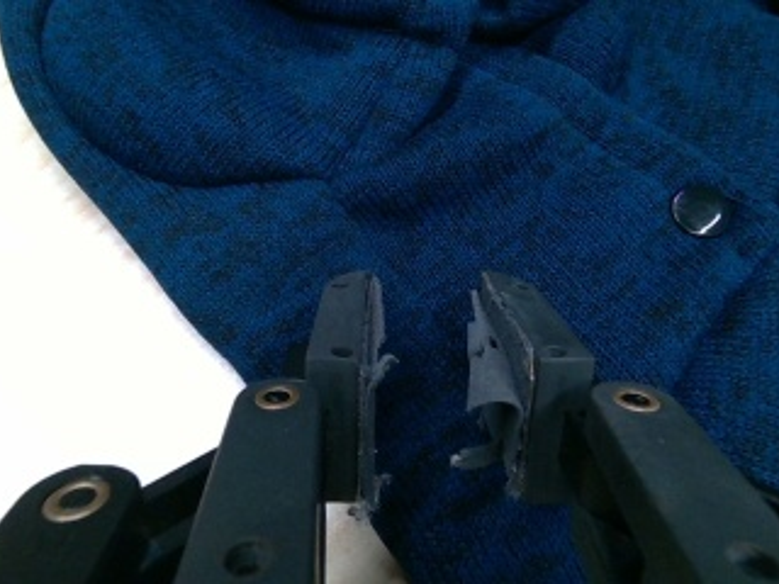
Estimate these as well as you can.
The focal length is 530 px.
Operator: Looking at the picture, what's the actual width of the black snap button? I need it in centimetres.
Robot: 1.3
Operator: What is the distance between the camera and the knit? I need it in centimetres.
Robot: 12.2
